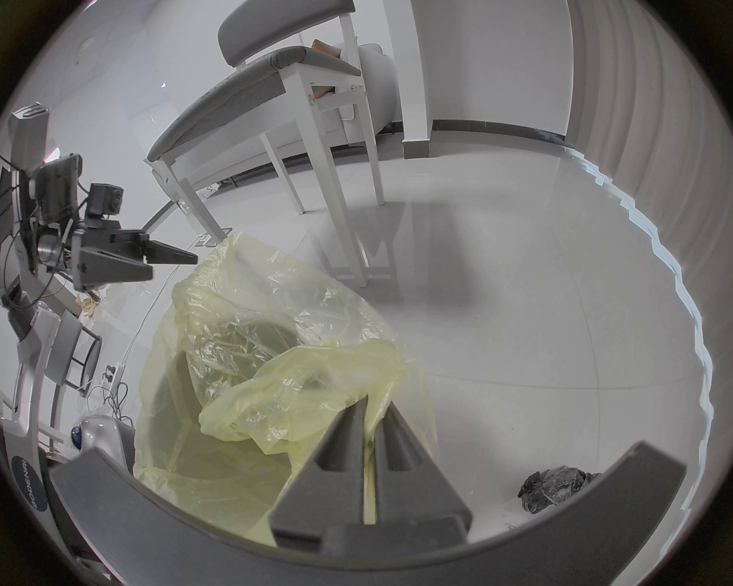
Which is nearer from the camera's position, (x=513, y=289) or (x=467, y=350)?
(x=467, y=350)

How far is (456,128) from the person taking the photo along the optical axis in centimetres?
118.6

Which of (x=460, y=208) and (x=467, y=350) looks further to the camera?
(x=460, y=208)

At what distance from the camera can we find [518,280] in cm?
38.5

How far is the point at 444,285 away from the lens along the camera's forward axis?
0.420 metres

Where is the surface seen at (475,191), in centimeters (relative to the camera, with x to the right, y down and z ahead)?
(40.3, -37.9, 62.9)

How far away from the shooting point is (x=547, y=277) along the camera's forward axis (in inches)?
14.59

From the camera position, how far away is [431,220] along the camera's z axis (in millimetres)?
566

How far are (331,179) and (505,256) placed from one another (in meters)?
0.441

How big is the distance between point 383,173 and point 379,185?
0.320 m

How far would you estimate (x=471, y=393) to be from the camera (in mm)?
286

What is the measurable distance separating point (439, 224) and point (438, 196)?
174 mm

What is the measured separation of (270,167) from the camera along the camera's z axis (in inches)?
56.49

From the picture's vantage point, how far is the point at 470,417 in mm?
263

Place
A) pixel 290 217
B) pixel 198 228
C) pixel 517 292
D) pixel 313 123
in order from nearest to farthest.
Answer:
pixel 313 123 → pixel 517 292 → pixel 290 217 → pixel 198 228

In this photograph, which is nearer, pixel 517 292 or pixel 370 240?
pixel 517 292

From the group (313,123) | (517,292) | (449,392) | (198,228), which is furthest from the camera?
(198,228)

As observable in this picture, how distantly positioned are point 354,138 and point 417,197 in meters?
0.561

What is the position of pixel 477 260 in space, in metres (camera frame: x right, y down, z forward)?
(0.269, -0.080, 0.442)

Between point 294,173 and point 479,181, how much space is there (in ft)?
3.621

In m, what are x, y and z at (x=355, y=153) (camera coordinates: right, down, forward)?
(-0.076, -0.921, 1.144)

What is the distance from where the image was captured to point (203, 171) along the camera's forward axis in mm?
1188

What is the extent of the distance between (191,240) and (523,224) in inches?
64.36
